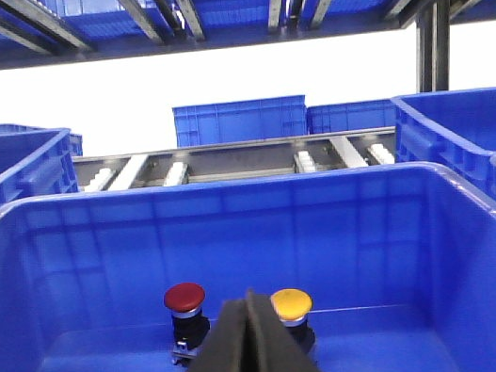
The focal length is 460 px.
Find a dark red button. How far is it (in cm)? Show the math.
Pixel: (185, 298)
Edge pixels: (164, 298), (204, 298)
Apparent size = 204 - 164 = 40 px
Real size ~ 3.8 cm
Distance = focal length * real size / apparent size = 460 * 3.8 / 40 = 43.7 cm
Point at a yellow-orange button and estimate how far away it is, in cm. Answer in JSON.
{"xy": [290, 304], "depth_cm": 40.7}
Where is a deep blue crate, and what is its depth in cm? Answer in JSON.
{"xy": [382, 235], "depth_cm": 47.7}
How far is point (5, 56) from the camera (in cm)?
207.9
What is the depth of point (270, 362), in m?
0.083
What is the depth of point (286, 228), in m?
0.472
